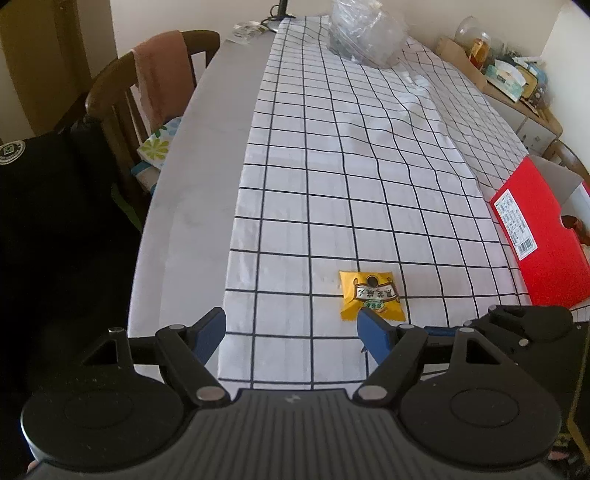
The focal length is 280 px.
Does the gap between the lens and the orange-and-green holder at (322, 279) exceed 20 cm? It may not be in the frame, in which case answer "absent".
absent
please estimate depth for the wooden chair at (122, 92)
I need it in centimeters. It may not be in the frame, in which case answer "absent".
45.9 cm
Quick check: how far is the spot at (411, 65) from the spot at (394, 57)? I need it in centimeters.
11.2 cm
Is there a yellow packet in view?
yes
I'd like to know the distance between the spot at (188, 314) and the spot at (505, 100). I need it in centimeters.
112.9 cm
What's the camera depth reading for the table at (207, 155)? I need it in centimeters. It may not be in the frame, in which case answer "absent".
31.7 cm
